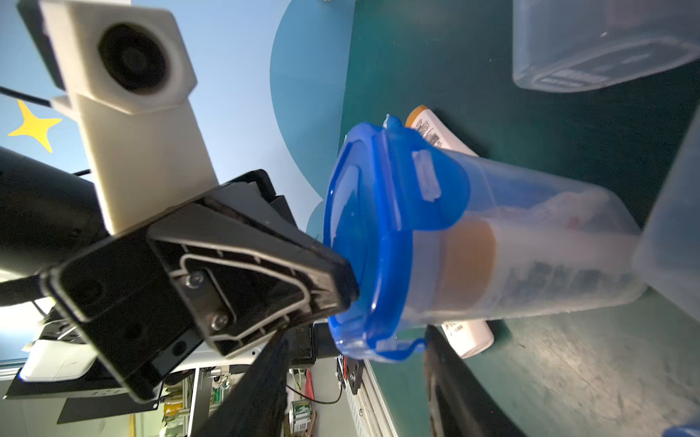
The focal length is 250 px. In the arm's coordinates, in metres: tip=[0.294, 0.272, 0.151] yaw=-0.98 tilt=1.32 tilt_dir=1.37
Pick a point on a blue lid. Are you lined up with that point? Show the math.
Blue lid: pixel (399, 187)
Going straight down, the gripper lands at: (352, 344)
Gap right in the picture ≈ 0.031 m
Gap up in the picture ≈ 0.050 m
Picture right, in the arm's axes = (cos(yaw), sin(yaw)) = (cos(-0.98), sin(-0.98)) = (0.557, -0.830)
Picture up, in the arm's axes = (-sin(yaw), cos(yaw)) = (0.830, 0.557)
Move = gap right × picture right + gap up × picture up = 0.031 × (0.557, -0.830) + 0.050 × (0.830, 0.557) = (0.059, 0.002) m
Target = tip + move = (0.294, 0.272) + (0.059, 0.002) = (0.353, 0.274) m
Distance to move = √(0.059² + 0.002²) = 0.059 m
Lined up (within 0.02 m)? 0.059 ≥ 0.02, so no
